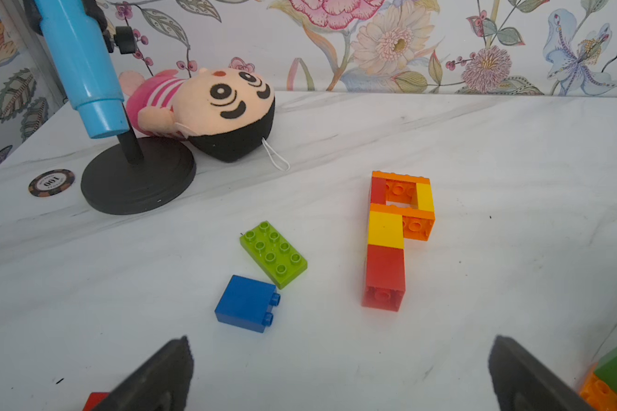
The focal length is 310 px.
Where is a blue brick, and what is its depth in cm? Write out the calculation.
Position in the image: (248, 298)
Endpoints: (222, 296), (269, 309)
Span in the image = √((269 − 222)² + (309 − 296)²) = 49 px
Real span ≈ 3.9 cm
Depth = focal length × real span ÷ span in the image = 310 × 3.9 ÷ 49 = 24.7 cm
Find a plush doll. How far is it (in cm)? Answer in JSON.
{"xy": [214, 109], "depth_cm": 32.8}
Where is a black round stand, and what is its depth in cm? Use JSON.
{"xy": [140, 174], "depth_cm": 33.6}
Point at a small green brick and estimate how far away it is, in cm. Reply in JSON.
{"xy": [276, 255], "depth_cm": 28.1}
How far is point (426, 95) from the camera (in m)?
0.55
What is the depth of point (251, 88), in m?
0.36
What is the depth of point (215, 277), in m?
0.28
